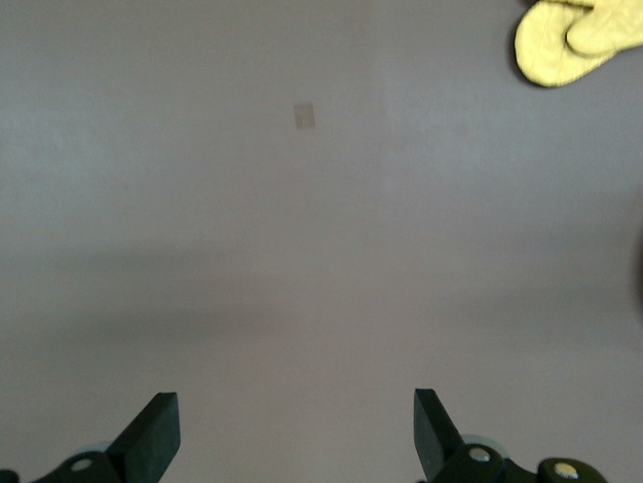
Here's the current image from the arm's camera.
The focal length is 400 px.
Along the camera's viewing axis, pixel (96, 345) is 20.2 in out.
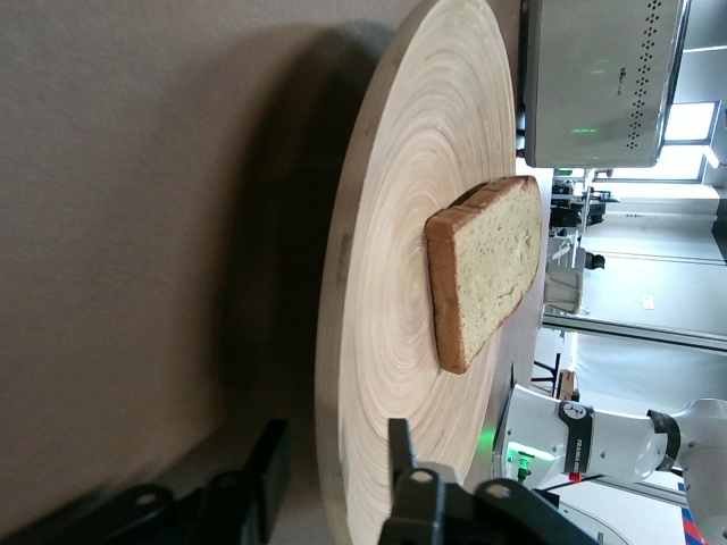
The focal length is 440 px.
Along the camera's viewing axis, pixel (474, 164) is 12.3 in out.
